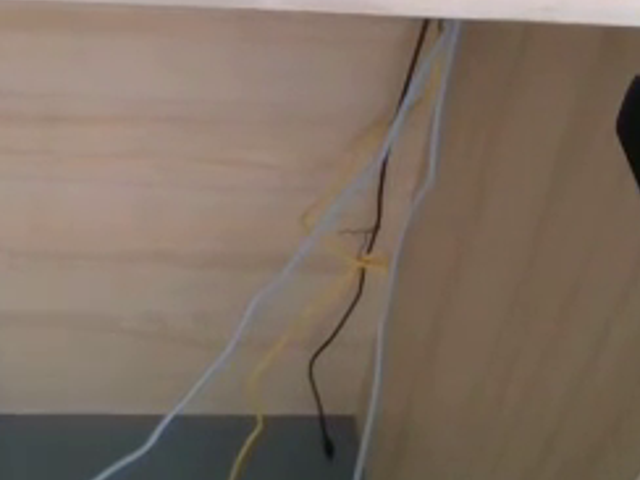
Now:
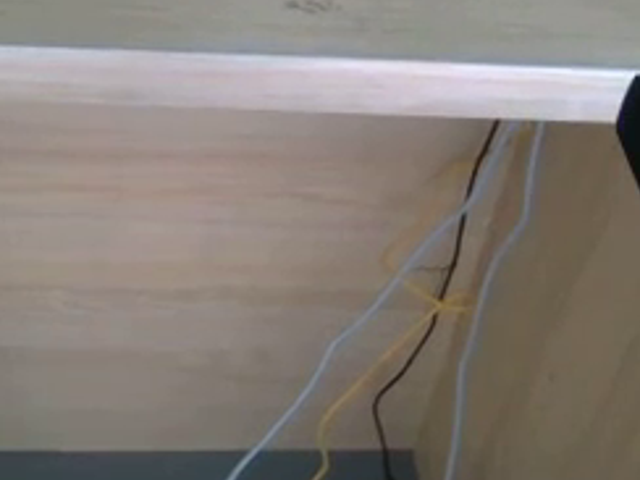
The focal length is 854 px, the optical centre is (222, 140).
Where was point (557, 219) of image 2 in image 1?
[458, 177]
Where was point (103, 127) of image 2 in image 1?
[32, 89]
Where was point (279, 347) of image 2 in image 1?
[215, 310]
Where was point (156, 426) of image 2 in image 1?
[102, 388]
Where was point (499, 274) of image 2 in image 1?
[417, 236]
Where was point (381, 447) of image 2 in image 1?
[318, 411]
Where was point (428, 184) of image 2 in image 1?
[347, 149]
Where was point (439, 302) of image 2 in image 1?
[360, 263]
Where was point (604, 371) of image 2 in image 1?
[491, 319]
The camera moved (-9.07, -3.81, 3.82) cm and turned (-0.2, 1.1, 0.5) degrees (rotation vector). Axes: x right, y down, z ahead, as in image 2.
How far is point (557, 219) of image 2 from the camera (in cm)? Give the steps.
Match in image 1: (458, 177)
Lens distortion: small
With the camera's turn undone = (458, 177) rotated by (0.2, -1.1, -0.5) degrees = (441, 172)
Parallax in x = 441 - 557 = -116 px
Pixels from centre = 441 - 222 = 219 px
Depth = (focal length · move right - pixels from centre · move ahead) / parallax = (854 · (-9.07) - 219 · 3.82) / (-116) = (-7745.78 - 836.58) / (-116) = -8582.36 / (-116) = 74.0 cm
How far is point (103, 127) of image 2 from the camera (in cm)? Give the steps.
Match in image 1: (32, 89)
Lens distortion: small
With the camera's turn undone = (32, 89) rotated by (0.2, -1.1, -0.5) degrees = (14, 88)
Parallax in x = 14 - 103 = -89 px
Pixels from centre = 14 - 222 = -208 px
Depth = (focal length · move right - pixels from centre · move ahead) / parallax = (854 · (-9.07) - (-208) · 3.82) / (-89) = (-7745.78 - (-794.56)) / (-89) = -6951.22 / (-89) = 78.1 cm
